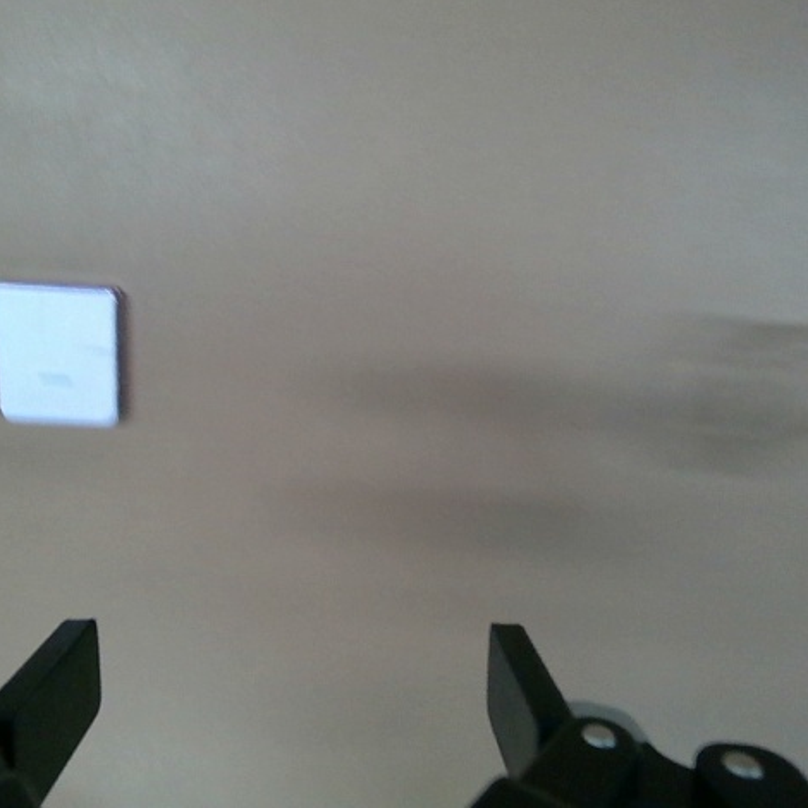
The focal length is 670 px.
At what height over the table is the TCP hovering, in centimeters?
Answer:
27.7 centimetres.
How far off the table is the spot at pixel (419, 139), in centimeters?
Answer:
0.0 centimetres.
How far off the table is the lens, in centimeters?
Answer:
42.1 centimetres.
